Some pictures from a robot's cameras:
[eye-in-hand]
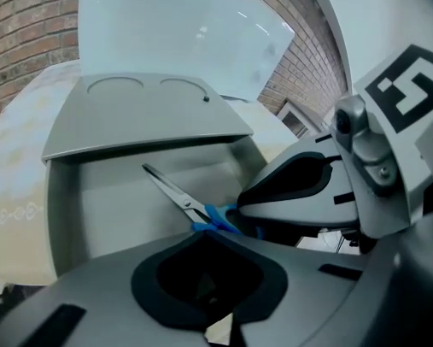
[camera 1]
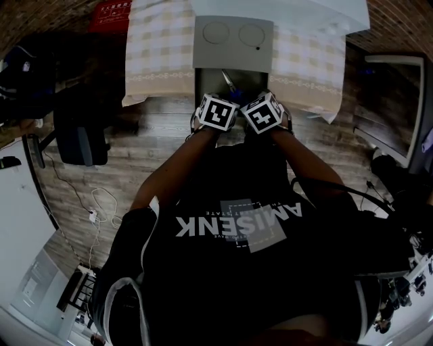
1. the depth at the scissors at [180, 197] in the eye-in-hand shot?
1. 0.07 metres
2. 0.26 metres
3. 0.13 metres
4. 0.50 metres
3.
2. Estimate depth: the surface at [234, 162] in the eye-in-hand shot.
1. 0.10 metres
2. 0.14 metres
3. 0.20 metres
3.
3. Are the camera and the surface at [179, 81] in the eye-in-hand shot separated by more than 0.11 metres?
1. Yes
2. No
1.
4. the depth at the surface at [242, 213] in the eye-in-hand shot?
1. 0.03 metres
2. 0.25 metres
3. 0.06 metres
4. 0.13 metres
4.
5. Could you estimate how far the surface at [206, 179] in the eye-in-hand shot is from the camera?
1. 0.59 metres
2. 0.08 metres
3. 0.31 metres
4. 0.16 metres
4.
